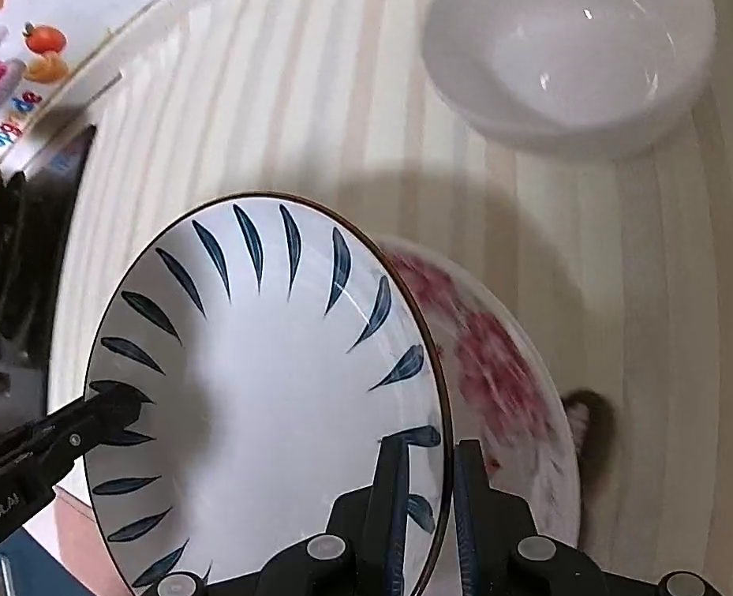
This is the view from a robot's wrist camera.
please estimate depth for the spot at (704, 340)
14.9 centimetres.

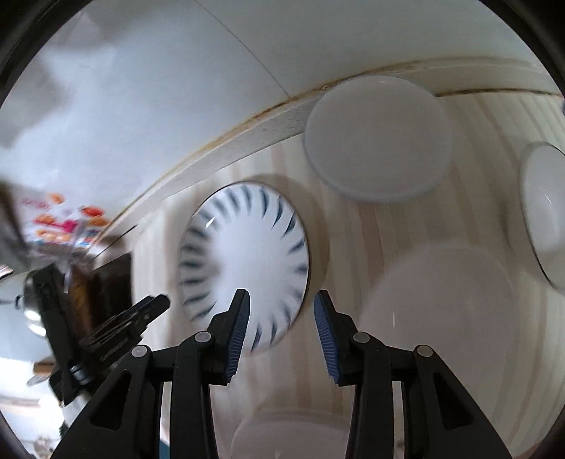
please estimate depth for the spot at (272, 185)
24.7 centimetres.

